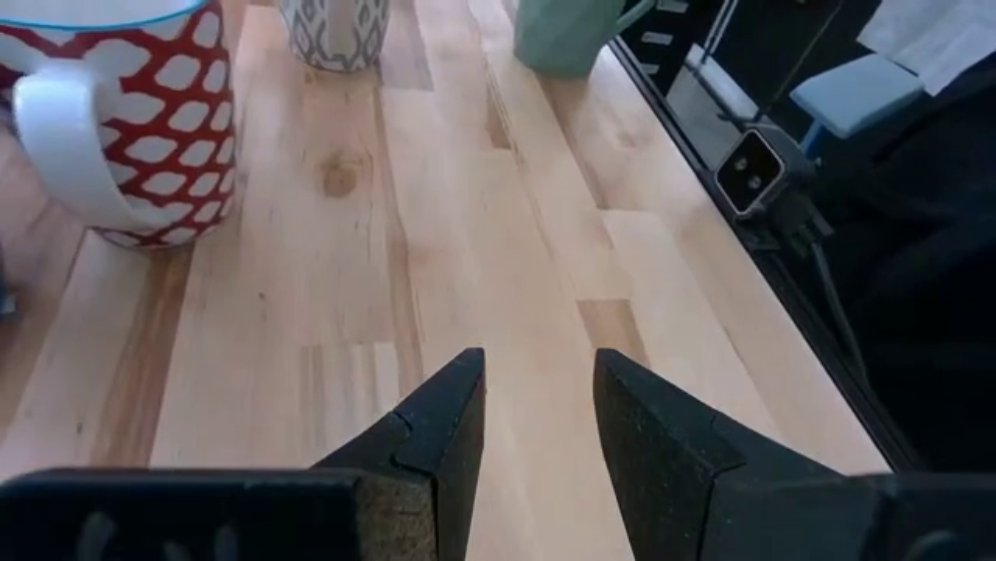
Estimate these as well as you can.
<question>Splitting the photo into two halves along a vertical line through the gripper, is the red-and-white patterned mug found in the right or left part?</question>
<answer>left</answer>
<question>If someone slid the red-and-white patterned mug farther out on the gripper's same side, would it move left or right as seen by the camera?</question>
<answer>left</answer>
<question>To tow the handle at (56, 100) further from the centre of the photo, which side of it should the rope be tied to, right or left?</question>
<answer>left</answer>
